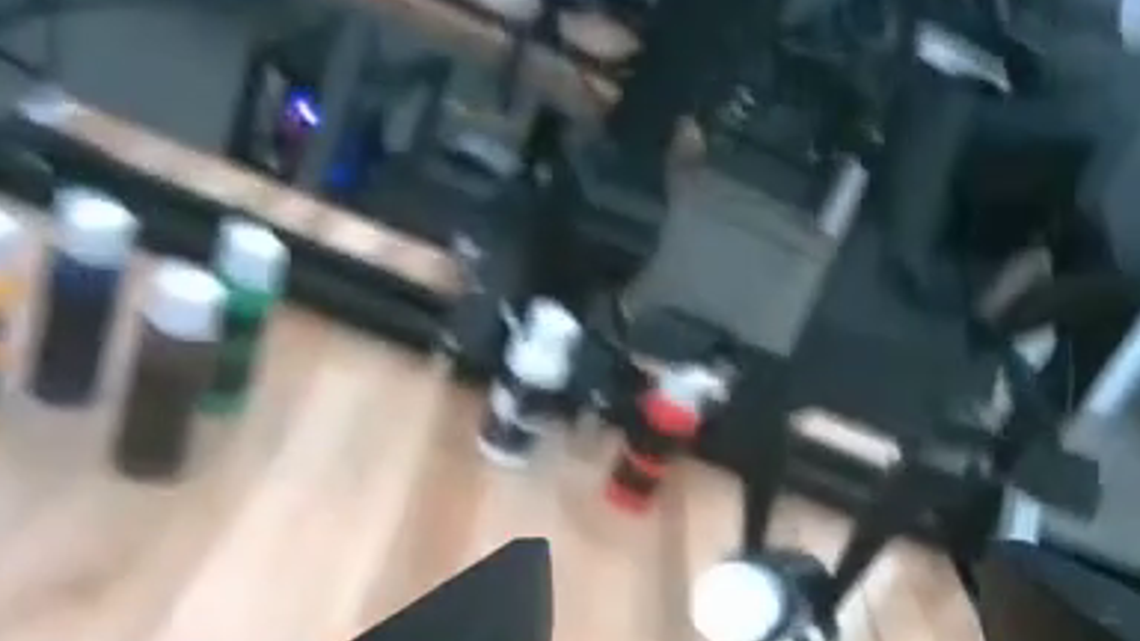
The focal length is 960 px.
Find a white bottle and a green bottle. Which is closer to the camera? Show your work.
White bottle: at (538, 366), depth ≈ 56.3 cm
Green bottle: at (250, 256), depth ≈ 47.4 cm
Compare the depths: 47.4 < 56.3
Closer: green bottle
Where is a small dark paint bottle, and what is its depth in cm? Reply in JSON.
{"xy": [176, 351], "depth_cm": 42.0}
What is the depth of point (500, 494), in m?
0.56
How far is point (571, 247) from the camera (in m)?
0.61
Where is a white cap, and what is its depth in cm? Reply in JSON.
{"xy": [182, 292], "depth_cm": 41.6}
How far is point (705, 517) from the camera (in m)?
0.64
